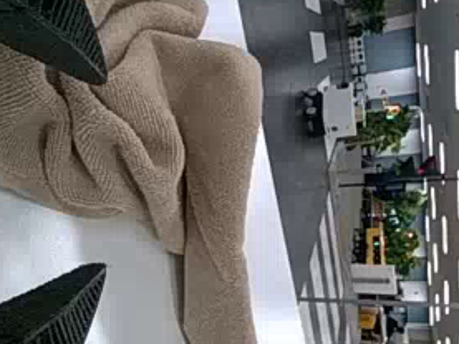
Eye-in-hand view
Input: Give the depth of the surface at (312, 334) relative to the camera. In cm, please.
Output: The camera is 426.3 cm from the surface at (312, 334).
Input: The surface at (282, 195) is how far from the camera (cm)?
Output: The surface at (282, 195) sits about 365.2 cm away.
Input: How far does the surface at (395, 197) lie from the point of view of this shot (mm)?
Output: It's roughly 10990 mm from the lens.
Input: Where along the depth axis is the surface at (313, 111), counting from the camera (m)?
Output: 4.975 m from the camera.
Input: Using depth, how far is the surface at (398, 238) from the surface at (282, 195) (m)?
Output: Around 7.309 m.
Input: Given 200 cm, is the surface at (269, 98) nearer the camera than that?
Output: no
